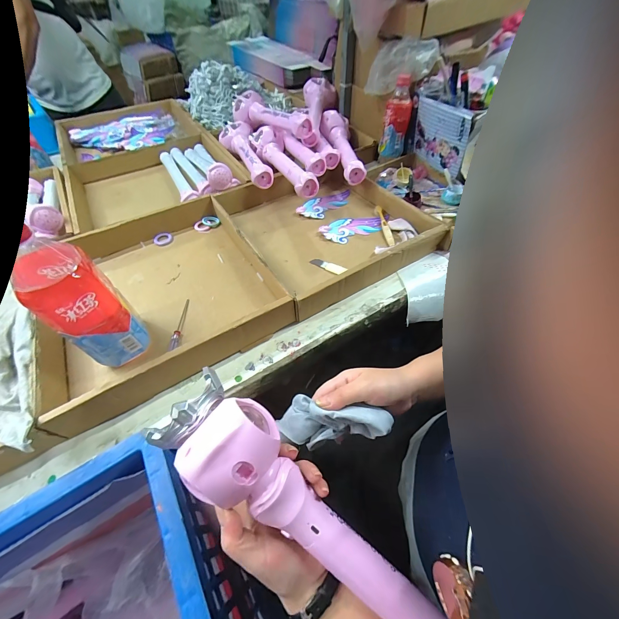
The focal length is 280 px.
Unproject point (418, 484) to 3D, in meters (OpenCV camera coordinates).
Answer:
(0.130, 0.208, 0.328)

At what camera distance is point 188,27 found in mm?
1408

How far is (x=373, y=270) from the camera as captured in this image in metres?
0.491

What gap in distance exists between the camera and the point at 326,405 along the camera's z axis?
0.994 ft

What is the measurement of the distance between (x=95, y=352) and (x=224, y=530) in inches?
11.39

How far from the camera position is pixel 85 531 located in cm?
39.7

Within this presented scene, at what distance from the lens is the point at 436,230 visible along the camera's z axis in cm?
53.3

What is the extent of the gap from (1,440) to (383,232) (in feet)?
2.204

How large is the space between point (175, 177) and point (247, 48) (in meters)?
0.707

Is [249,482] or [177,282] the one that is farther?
[177,282]

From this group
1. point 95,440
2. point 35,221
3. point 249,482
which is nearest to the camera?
point 249,482

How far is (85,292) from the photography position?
318mm

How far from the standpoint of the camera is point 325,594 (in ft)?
0.783

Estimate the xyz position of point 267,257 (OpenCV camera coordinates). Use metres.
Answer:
(-0.082, -0.104, 0.545)

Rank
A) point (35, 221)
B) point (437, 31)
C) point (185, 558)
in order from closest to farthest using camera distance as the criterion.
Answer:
point (185, 558) < point (35, 221) < point (437, 31)

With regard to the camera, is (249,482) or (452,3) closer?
(249,482)

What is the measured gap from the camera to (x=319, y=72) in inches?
39.78

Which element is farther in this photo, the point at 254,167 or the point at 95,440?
the point at 254,167

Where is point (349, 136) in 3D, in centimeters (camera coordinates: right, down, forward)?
(11.8, -51.2, 81.5)

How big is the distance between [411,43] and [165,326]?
78.9 cm

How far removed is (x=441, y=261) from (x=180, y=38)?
6.253 feet

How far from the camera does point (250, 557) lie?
8.83 inches

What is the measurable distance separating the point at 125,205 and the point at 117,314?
1.594 ft
